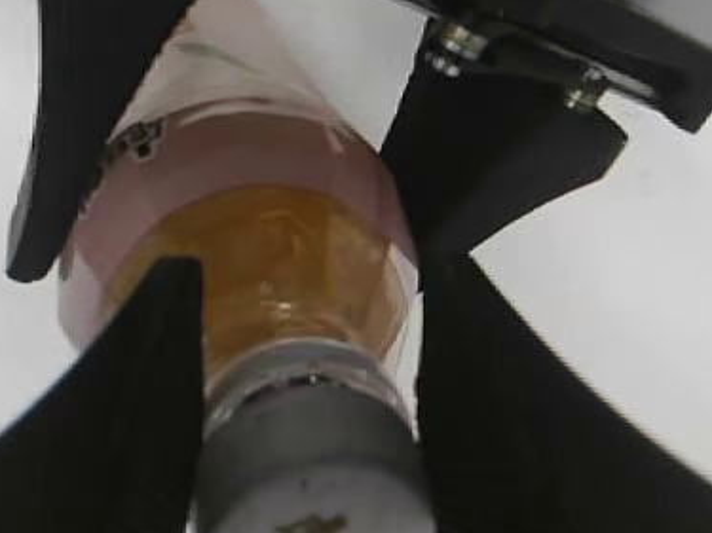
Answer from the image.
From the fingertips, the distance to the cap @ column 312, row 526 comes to 28 mm.
